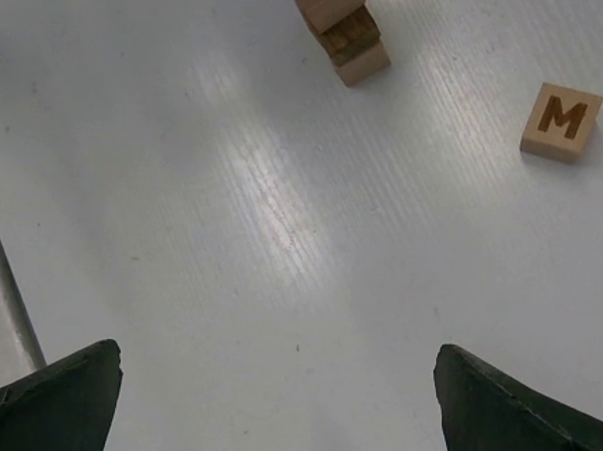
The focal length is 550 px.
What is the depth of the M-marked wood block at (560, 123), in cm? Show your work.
Actual span ≈ 3.0 cm
Opposite edges: (532, 114), (591, 133)
Span in pixels = √((591 - 532)² + (133 - 114)²) = 62 px
Depth = focal length × actual span / span in pixels = 550 × 3.0 / 62 = 26.6 cm
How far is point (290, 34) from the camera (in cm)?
35.3
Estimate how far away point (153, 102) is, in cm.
38.8
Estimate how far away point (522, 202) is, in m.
0.31
